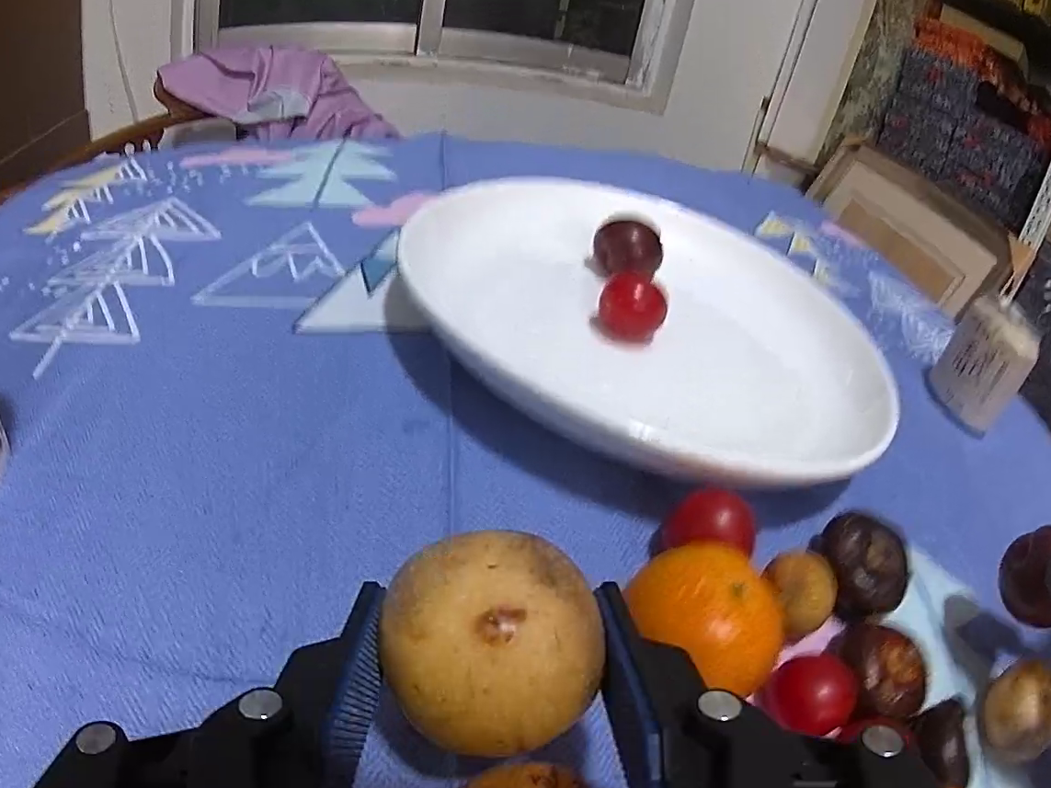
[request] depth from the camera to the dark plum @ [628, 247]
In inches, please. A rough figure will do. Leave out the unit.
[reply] 11
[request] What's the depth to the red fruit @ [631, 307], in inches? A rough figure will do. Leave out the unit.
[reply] 10
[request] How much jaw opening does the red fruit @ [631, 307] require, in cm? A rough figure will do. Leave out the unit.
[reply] 3
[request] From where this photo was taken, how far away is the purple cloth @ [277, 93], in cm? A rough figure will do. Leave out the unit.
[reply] 77
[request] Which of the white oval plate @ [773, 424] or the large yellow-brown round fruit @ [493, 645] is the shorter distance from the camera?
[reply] large yellow-brown round fruit
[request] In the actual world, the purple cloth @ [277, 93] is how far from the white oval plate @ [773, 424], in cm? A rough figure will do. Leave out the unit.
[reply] 94
